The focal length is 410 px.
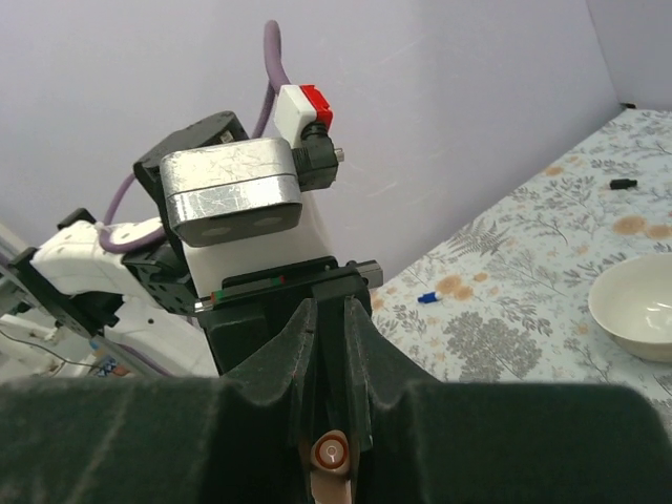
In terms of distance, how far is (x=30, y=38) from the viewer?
57.2 centimetres

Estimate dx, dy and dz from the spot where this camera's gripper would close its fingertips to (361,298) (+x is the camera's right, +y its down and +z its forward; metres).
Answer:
(0.011, -0.003, 0.012)

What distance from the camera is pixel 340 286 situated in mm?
161

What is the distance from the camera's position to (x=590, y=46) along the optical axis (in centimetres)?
74.6

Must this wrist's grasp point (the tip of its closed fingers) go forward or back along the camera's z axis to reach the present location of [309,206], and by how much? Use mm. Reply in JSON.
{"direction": "forward", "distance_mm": 18}

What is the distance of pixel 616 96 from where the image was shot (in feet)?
2.599

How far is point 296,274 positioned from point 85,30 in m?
0.628

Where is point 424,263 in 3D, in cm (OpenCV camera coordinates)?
(16.5, 1.2, 77.4)

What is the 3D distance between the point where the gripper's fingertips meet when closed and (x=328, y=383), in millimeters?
33

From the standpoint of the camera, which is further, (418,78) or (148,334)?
(418,78)

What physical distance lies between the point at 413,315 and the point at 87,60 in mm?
628

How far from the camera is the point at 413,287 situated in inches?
29.03

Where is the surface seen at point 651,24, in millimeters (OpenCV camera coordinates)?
(497, -366, 645)

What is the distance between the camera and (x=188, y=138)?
211 mm

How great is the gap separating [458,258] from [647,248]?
27.6 cm

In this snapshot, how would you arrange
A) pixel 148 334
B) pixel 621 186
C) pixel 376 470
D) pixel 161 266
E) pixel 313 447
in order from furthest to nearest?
pixel 621 186 > pixel 148 334 > pixel 161 266 > pixel 313 447 > pixel 376 470

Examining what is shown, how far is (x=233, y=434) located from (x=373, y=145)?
28.54 inches

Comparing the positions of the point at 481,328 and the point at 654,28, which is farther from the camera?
the point at 654,28

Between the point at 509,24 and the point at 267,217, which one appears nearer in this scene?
the point at 267,217

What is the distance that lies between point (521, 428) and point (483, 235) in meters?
0.743

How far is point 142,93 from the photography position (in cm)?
62.7

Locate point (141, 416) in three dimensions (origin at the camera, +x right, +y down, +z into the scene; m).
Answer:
(-0.016, 0.013, 0.033)

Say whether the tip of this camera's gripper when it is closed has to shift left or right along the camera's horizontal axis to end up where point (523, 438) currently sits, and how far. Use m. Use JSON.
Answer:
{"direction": "right", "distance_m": 0.016}

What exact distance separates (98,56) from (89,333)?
1.357 feet

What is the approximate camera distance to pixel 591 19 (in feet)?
2.387

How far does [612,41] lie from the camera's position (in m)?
0.723

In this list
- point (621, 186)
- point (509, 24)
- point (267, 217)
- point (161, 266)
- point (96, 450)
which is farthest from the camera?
point (509, 24)
